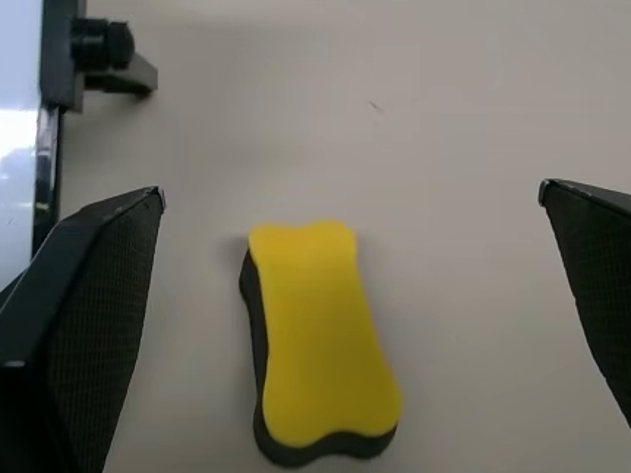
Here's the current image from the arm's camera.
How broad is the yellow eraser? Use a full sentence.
The physical width of the yellow eraser comes out to 3.5 cm.
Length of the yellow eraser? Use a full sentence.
The real-world length of the yellow eraser comes to approximately 6.4 cm.
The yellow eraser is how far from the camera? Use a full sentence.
As far as I can tell, the yellow eraser is 14.9 cm from the camera.
